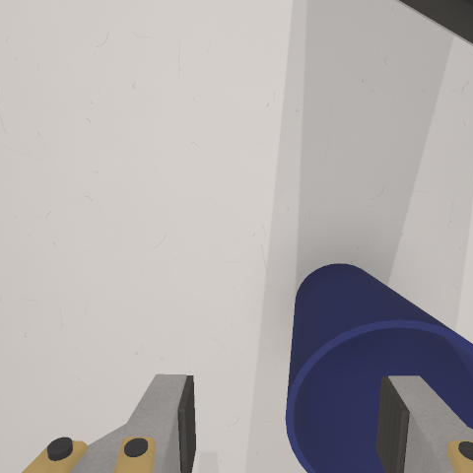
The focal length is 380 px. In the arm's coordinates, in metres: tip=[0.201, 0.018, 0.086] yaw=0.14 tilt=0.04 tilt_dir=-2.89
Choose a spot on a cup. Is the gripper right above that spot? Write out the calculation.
Cup: pixel (360, 363)
Spot straight below the gripper: (273, 261)
Offset right in the picture ≈ 0.053 m
Offset up in the picture ≈ -0.057 m
Picture right, in the arm's axes = (cos(yaw), sin(yaw)) = (cos(0.14), sin(0.14)) = (0.990, 0.140)
Picture up, in the arm's axes = (-sin(yaw), cos(yaw)) = (-0.140, 0.990)
Move = offset right × picture right + offset up × picture up = 0.053 × (0.990, 0.140) + (-0.057) × (-0.140, 0.990) = (0.060, -0.049) m
Target = tip + move = (0.201, 0.018) + (0.060, -0.049) = (0.261, -0.031) m
Length of the move = √(0.060² + (-0.049)²) = 0.077 m
Lined up (within 0.02 m)? 0.077 ≥ 0.02, so no
